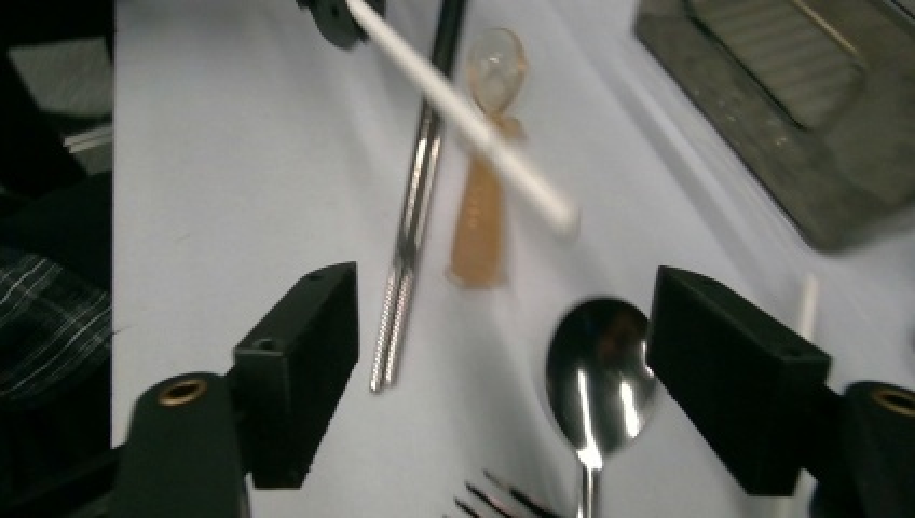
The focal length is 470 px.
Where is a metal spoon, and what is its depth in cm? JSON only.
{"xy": [598, 378], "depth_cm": 14.8}
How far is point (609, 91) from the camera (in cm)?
21.9
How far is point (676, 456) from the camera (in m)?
0.147
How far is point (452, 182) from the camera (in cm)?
20.2
